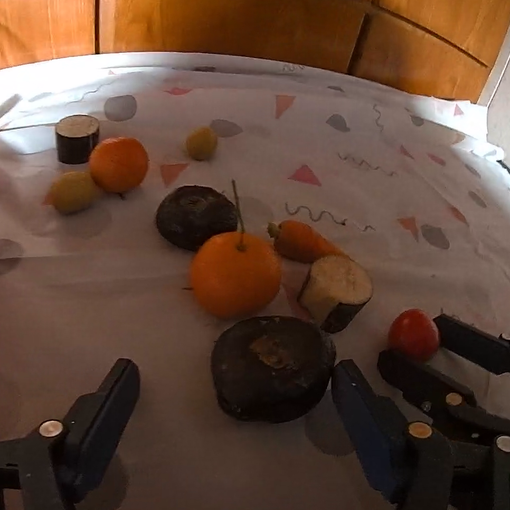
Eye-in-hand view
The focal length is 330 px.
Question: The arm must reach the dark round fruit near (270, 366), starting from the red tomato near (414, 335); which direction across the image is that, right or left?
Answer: left

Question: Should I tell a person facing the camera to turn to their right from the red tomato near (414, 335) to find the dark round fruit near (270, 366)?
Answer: yes

